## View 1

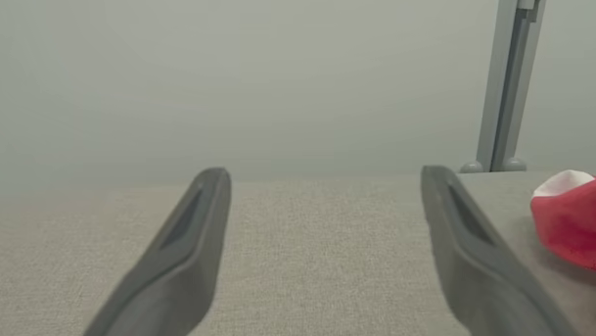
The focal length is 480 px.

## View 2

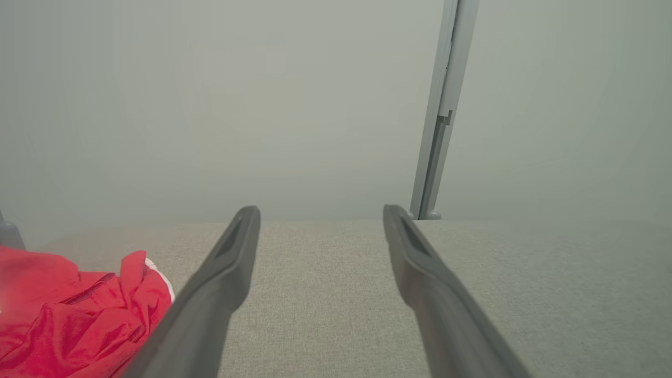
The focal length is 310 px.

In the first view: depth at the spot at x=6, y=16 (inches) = 25
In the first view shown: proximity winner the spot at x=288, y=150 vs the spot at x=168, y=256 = spot at x=168, y=256
